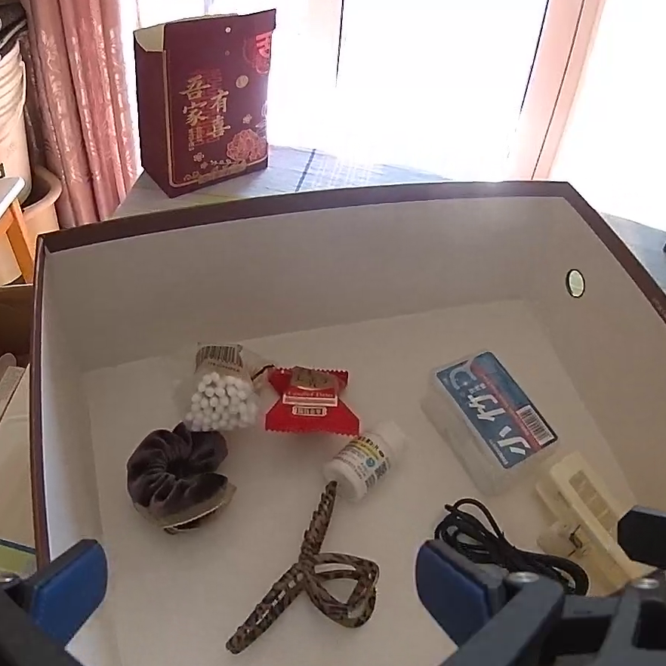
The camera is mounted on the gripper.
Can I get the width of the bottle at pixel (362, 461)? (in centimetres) around 2.9 centimetres
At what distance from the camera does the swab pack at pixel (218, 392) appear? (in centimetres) around 29.3 centimetres
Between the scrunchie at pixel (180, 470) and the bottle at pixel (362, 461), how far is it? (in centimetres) around 10.1 centimetres
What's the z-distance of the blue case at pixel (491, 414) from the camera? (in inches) around 12.8 inches
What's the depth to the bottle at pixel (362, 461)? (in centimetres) around 31.0 centimetres
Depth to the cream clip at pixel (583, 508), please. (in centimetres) around 29.2 centimetres
